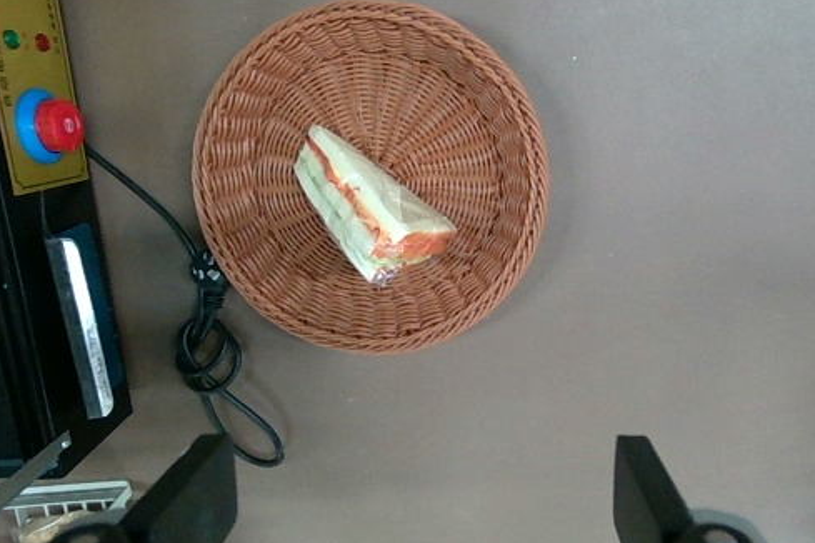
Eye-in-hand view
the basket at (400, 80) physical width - 28.9 cm
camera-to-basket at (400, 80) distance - 55.0 cm
